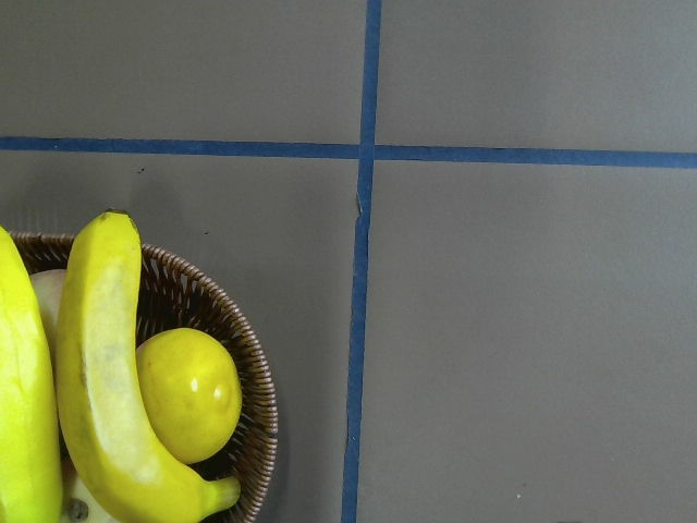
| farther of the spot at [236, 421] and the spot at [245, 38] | The spot at [245, 38]. |
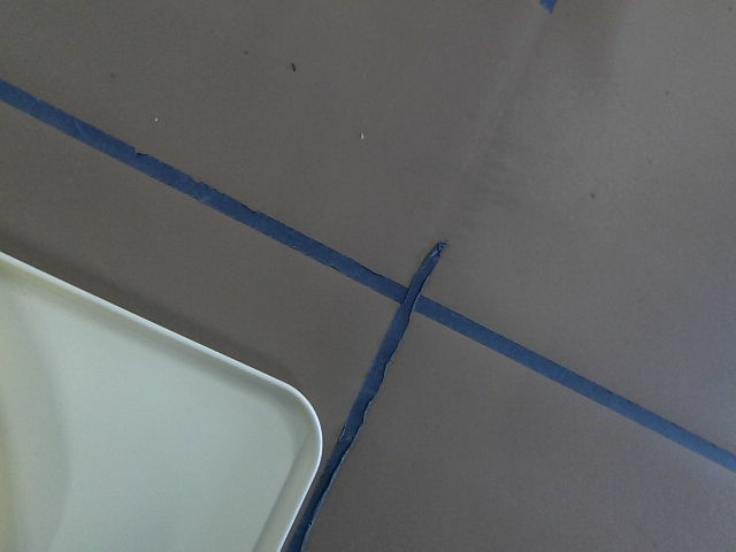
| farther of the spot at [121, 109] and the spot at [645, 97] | The spot at [645, 97]. |
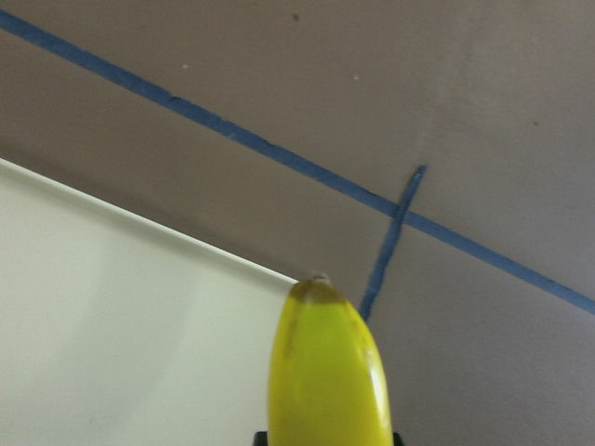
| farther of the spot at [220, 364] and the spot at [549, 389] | The spot at [549, 389]. |
